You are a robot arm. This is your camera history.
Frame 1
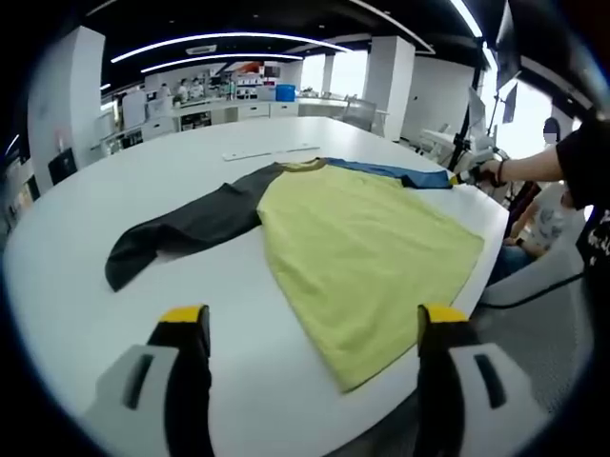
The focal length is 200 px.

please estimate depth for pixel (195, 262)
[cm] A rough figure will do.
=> Somewhere near 22 cm.
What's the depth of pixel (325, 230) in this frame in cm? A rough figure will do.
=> 29 cm or so.
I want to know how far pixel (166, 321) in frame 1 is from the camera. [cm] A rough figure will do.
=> 8 cm.
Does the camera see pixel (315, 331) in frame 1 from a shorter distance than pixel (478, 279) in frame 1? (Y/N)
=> Y.
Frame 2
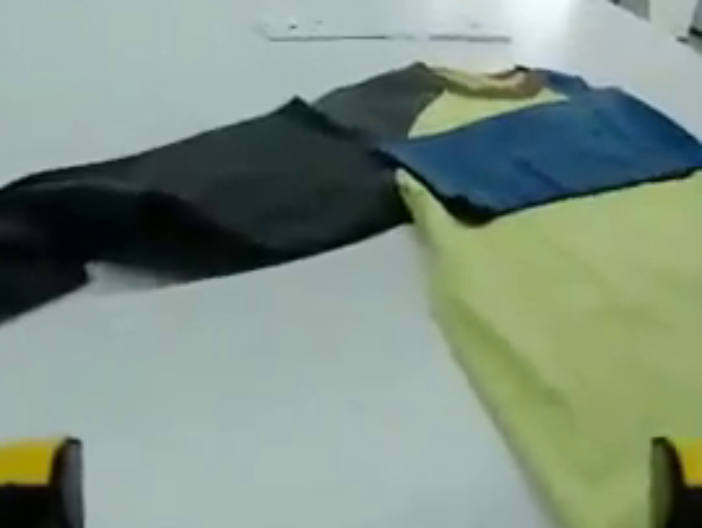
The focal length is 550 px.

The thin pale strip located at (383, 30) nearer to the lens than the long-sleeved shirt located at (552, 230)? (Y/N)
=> N.
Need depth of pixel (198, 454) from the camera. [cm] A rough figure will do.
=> I'd estimate 19 cm.
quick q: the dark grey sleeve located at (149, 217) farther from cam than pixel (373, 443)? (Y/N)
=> Y.
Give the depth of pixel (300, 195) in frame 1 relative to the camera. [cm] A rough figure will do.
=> Pixel (300, 195) in frame 1 sits about 36 cm away.
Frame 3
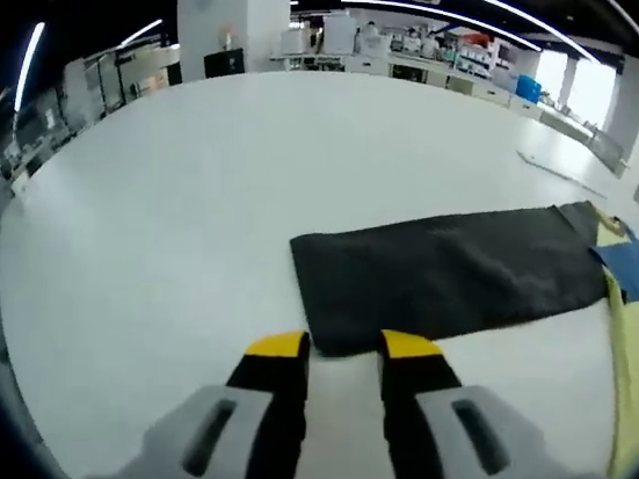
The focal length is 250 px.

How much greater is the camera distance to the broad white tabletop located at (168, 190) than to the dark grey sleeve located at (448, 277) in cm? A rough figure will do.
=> About 10 cm.
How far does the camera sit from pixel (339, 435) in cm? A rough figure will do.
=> Around 9 cm.
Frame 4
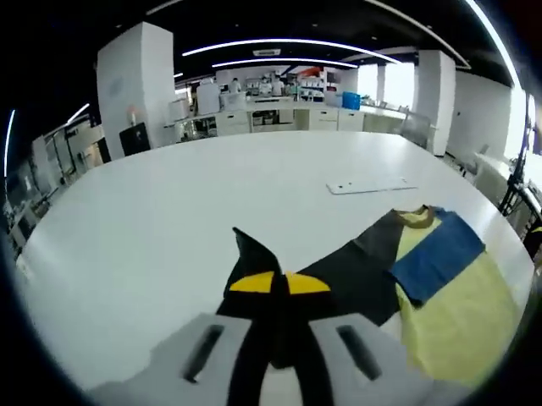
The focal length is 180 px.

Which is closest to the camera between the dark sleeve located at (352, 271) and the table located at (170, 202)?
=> That would be the dark sleeve.
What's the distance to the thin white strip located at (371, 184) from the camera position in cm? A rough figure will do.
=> Maybe 44 cm.
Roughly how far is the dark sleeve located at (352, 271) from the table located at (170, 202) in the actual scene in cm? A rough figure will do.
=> Straight line: 44 cm.
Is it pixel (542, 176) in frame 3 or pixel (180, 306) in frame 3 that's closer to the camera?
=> I'd say pixel (180, 306) in frame 3.
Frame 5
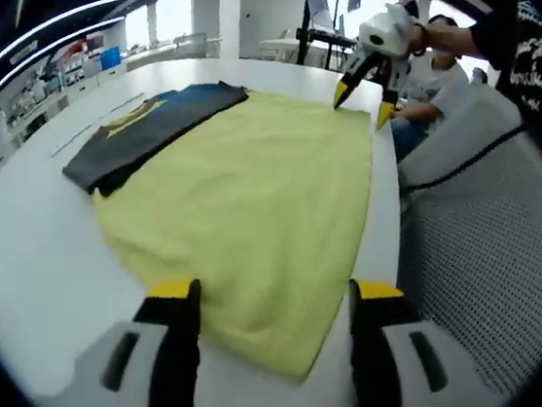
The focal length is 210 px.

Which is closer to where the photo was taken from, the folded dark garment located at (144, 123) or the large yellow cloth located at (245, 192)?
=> The large yellow cloth, by the look of it.
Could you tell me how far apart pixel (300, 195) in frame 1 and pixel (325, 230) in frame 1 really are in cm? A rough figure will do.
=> roughly 10 cm
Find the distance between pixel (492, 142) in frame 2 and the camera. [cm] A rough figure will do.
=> I'd estimate 38 cm.
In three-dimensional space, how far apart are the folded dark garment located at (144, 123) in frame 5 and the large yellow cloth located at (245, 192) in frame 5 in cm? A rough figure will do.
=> About 23 cm apart.
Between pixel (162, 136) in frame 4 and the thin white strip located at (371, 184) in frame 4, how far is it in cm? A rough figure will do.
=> About 276 cm.
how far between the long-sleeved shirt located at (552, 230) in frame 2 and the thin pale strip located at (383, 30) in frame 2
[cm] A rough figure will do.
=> Best guess: 34 cm.
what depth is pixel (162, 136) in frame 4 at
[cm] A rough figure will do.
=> About 214 cm.
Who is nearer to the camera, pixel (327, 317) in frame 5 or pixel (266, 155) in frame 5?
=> Pixel (327, 317) in frame 5 is the nearer one.
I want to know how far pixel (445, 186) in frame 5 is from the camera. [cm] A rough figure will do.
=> Somewhere near 14 cm.
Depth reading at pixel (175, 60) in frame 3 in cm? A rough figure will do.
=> Depth: 211 cm.
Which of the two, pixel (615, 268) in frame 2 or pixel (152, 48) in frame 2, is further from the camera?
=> Probably pixel (152, 48) in frame 2.
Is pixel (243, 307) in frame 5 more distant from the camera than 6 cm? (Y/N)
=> Y.
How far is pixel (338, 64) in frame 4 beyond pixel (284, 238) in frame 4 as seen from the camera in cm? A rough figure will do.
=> My estimate is 438 cm.
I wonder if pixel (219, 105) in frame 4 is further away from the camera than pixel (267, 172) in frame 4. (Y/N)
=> Y.
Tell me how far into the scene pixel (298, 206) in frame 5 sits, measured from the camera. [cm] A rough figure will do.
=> That's 17 cm.
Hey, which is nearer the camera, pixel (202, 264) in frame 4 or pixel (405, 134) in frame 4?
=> The nearer one is pixel (202, 264) in frame 4.
